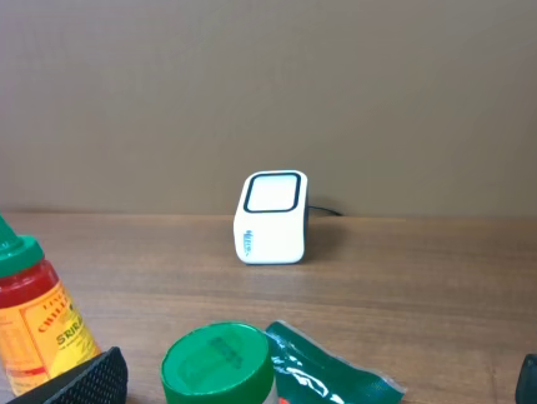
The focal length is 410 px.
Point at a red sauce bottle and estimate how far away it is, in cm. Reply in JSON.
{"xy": [19, 307], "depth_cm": 25.5}
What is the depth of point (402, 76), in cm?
54.3
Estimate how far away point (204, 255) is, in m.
0.557
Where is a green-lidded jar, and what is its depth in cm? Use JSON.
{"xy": [220, 388], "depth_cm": 21.9}
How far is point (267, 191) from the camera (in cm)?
54.7
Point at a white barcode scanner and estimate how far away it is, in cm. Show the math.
Position in the image: (270, 218)
Opposite edges: (235, 217), (307, 217)
Span in the image = 307 − 235 = 72 px
Physical span ≈ 9.3 cm
Depth = focal length × physical span / span in the image = 410 × 9.3 / 72 = 53.0 cm
